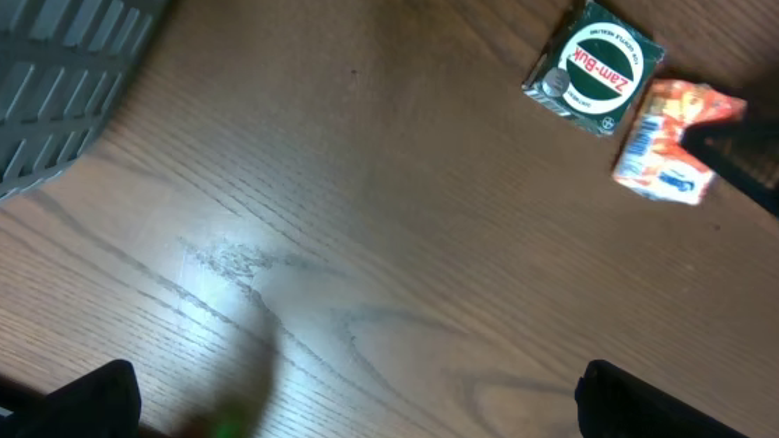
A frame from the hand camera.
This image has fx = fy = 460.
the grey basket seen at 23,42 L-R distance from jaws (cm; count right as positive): -12
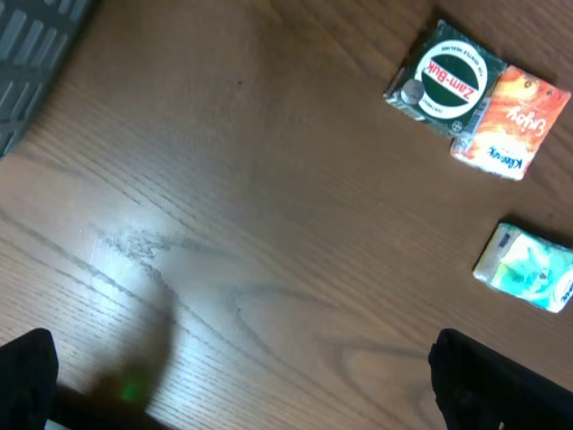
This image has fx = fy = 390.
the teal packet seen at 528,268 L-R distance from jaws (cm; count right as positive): 24
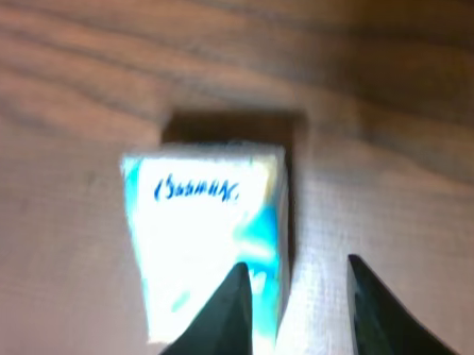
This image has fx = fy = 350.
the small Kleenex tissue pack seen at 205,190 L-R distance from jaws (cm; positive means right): -3
